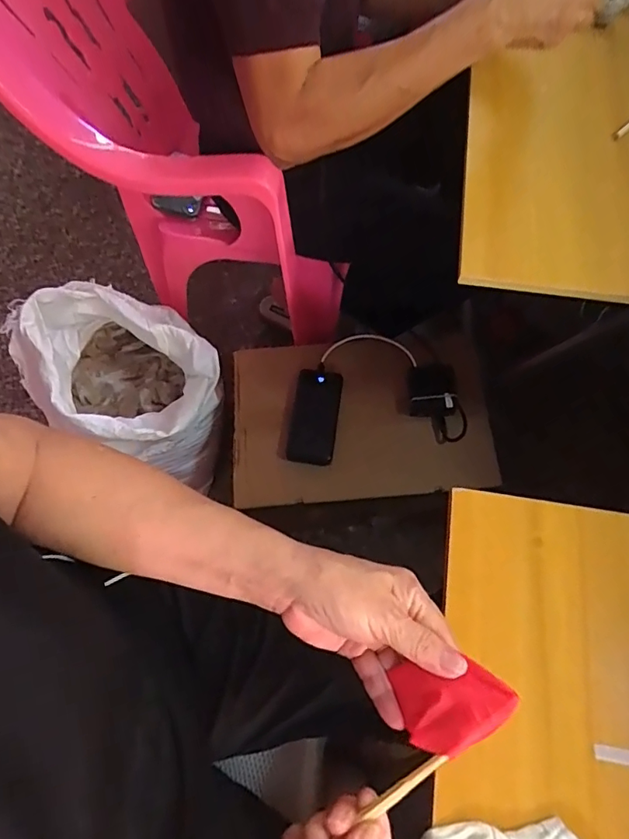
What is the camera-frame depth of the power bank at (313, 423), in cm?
80.9
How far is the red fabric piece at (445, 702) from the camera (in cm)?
31.0
